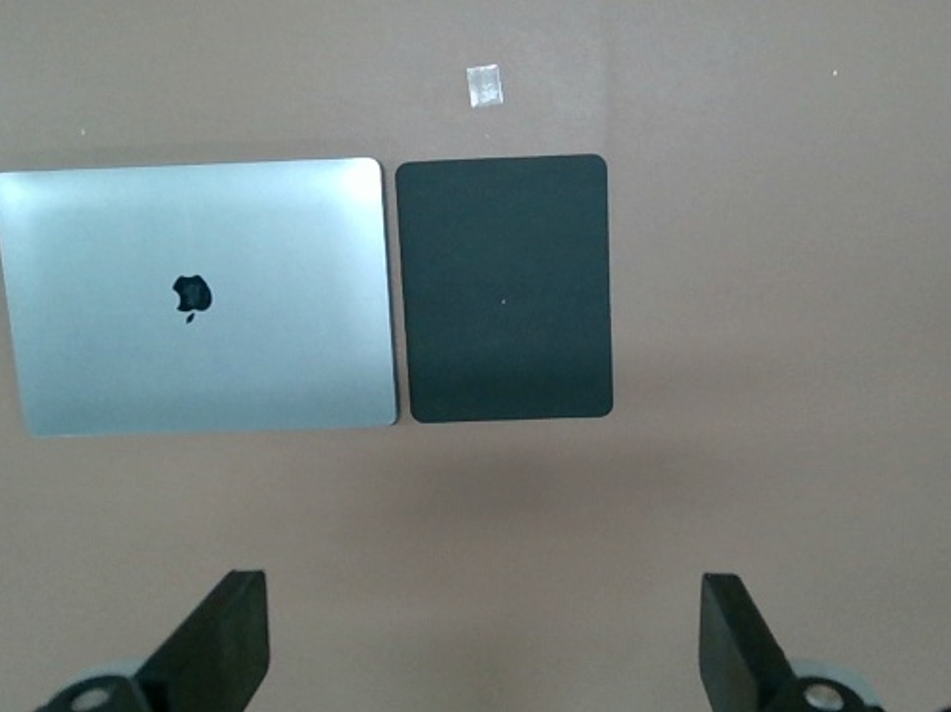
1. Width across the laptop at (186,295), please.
about 21.0cm
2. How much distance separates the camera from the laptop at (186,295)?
about 57.5cm
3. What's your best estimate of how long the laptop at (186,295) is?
about 30.4cm
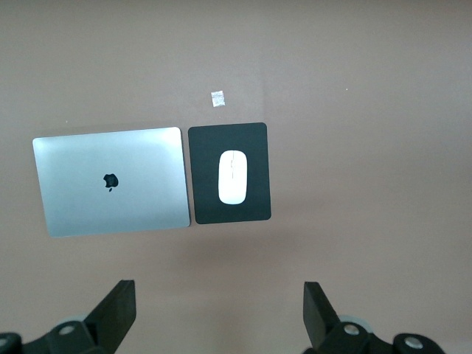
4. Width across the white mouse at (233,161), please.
about 5.9cm
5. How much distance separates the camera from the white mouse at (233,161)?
about 59.5cm
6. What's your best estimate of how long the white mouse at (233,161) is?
about 11.3cm
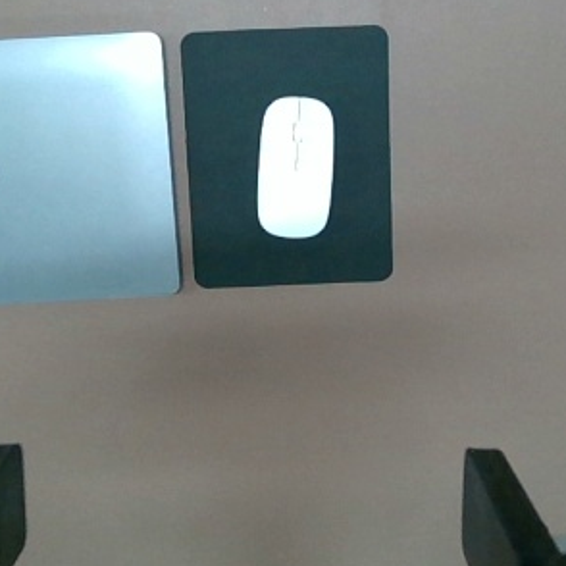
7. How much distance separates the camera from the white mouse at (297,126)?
about 59.2cm
